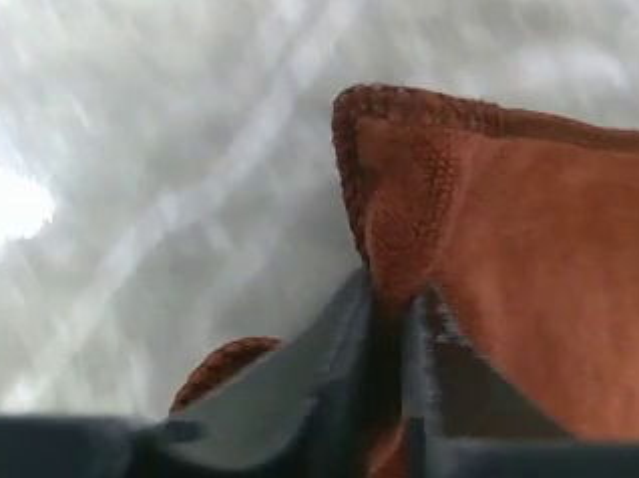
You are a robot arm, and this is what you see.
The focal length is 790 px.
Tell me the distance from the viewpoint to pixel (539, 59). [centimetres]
24.6 centimetres
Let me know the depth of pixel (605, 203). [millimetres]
226 millimetres
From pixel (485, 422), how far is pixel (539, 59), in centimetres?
19.1 centimetres
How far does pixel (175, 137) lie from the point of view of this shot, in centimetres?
23.3 centimetres
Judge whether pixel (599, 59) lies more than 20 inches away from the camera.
no
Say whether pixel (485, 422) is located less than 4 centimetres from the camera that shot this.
no
